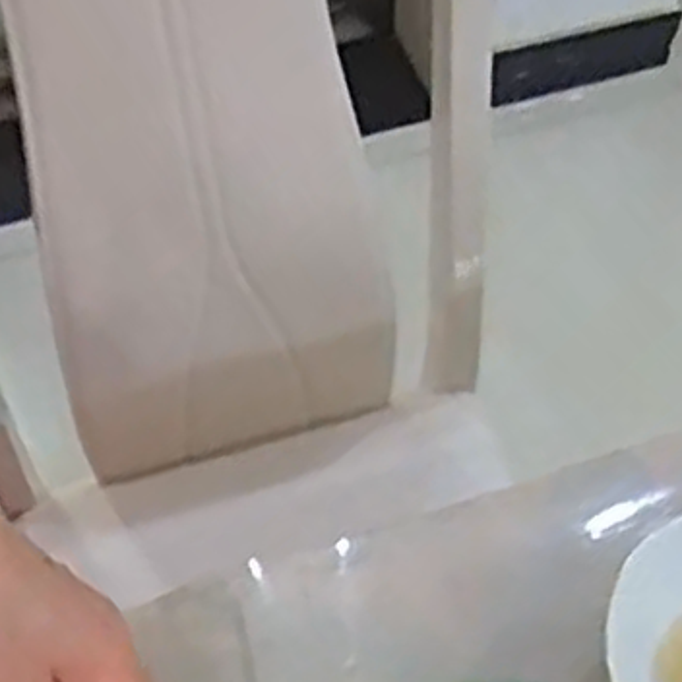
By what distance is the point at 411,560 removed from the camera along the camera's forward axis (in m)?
0.557

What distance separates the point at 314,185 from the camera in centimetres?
78.0

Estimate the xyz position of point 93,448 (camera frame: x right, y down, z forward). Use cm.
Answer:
(-17.5, 7.7, 87.4)

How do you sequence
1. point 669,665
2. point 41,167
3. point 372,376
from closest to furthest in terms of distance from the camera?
point 669,665 → point 41,167 → point 372,376

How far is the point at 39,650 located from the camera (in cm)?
41.5

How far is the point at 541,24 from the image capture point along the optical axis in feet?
6.213

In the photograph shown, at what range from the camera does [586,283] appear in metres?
1.751

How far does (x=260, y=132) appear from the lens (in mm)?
750

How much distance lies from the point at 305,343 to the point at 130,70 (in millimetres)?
233

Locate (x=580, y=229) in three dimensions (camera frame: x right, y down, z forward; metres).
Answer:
(0.345, -0.159, 1.764)

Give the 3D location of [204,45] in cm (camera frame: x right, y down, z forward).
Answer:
(-7.6, -16.4, 71.1)

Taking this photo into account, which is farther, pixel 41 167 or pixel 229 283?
pixel 229 283

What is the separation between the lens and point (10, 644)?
0.410 metres

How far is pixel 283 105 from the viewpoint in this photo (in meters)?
0.744

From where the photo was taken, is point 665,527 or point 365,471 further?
point 365,471

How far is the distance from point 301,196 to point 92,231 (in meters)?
0.131

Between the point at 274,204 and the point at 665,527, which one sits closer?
the point at 665,527

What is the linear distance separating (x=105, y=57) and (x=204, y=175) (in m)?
0.095

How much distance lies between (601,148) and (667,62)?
6.04 inches

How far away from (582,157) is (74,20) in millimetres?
1204

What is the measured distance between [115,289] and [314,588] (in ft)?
0.998

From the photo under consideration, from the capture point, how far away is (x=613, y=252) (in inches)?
69.22

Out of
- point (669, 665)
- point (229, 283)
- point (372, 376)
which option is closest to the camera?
point (669, 665)
